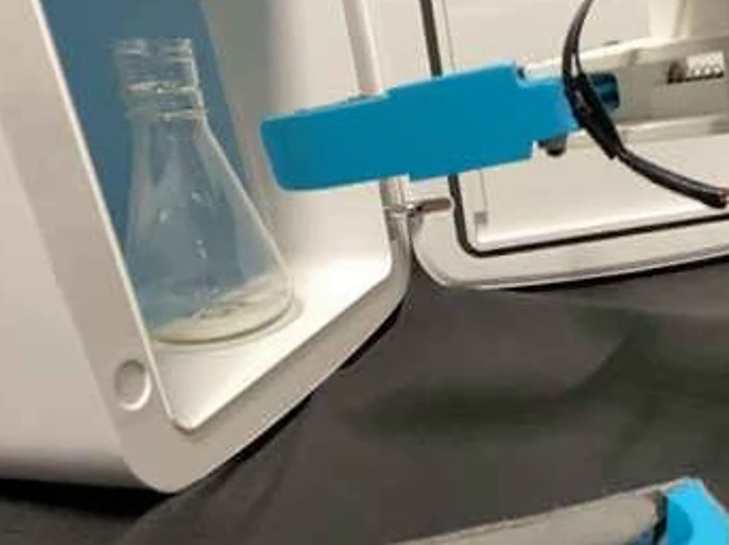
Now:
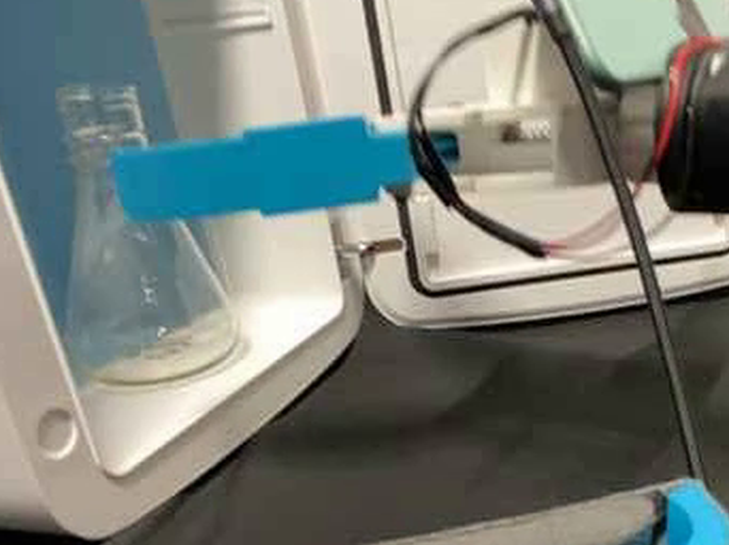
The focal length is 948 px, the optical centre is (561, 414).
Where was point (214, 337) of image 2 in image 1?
[267, 297]
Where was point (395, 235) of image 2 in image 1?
[442, 194]
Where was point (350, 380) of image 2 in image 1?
[402, 339]
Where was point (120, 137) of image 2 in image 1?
[175, 91]
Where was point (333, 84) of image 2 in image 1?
[382, 37]
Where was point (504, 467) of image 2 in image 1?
[564, 423]
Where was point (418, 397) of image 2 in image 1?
[471, 355]
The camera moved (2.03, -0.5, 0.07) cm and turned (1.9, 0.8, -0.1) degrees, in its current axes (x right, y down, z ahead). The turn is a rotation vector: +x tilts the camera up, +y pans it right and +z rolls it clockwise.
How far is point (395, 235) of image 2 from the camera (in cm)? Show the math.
Match in image 1: (442, 194)
Lens distortion: small
With the camera's turn undone = (442, 194) rotated by (-1.9, -0.8, 0.1) degrees = (430, 226)
Disparity in x = 430 - 395 = 35 px
Pixels from centre = 430 - 561 = -131 px
Depth = (focal length * move right - pixels from centre * move ahead) / disparity = (948 * 2.03 - (-131) * 0.07) / 35 = (1924.44 - (-9.17)) / 35 = 1933.61 / 35 = 55.2 cm
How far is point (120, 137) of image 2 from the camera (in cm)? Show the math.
Match in image 1: (175, 91)
Lens distortion: too large to triangulate
Estimated depth: about 40.9 cm
